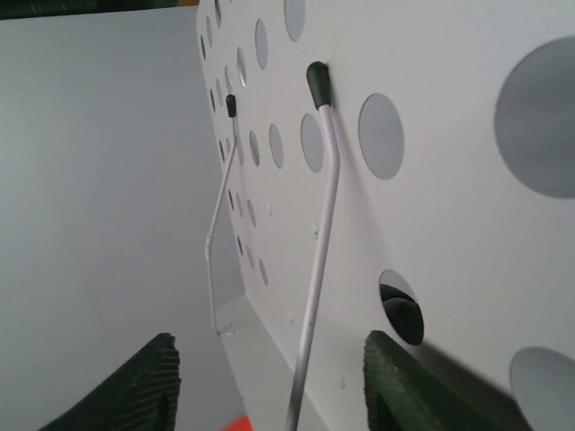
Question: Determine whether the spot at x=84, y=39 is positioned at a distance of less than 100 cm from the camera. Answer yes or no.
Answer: Yes

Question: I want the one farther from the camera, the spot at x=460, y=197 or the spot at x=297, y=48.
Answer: The spot at x=297, y=48

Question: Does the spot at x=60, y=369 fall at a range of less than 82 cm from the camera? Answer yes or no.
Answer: Yes

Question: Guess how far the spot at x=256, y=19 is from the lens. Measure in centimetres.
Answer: ~16.1 cm

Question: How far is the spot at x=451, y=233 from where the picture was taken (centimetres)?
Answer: ~7.4 cm

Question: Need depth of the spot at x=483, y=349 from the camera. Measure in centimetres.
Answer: ~7.3 cm

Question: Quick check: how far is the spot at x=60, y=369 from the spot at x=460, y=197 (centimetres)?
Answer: ~76.1 cm

